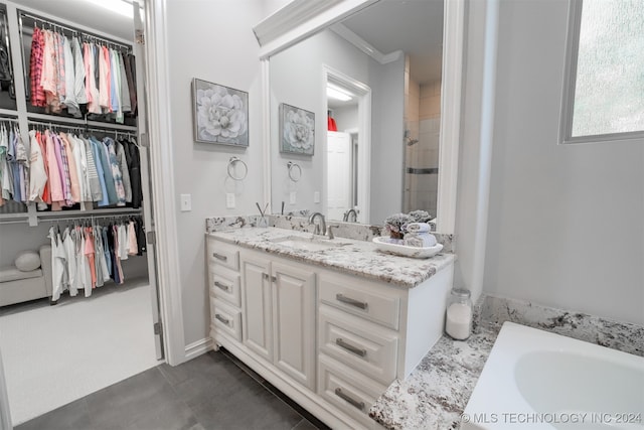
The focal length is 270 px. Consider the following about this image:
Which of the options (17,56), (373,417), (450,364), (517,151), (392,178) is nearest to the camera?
(373,417)

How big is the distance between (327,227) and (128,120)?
10.6 feet

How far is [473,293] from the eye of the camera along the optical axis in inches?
53.2

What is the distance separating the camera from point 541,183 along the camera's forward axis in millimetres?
1281

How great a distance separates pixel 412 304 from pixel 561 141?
3.40 feet

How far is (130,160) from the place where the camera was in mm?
3215

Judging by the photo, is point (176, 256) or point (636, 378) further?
point (176, 256)

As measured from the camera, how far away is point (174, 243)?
1854 mm

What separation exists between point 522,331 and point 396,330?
70cm

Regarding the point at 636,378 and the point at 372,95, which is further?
the point at 372,95

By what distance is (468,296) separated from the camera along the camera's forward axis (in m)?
1.31

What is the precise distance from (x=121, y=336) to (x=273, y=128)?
219cm

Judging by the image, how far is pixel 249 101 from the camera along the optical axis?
7.25 feet

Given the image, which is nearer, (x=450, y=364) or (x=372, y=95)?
(x=450, y=364)

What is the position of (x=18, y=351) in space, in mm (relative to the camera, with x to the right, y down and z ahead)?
(-2297, 1036, 2045)

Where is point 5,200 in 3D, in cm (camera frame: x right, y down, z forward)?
(-315, -14, 269)

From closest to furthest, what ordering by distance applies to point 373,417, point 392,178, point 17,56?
point 373,417, point 392,178, point 17,56

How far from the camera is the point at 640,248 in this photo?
3.56ft

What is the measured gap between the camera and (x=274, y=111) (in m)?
2.32

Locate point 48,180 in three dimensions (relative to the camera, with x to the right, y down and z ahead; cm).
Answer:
(-268, -34, 265)

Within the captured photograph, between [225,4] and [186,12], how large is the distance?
1.12 feet

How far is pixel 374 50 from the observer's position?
1737mm

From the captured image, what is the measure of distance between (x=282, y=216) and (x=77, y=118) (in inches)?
107
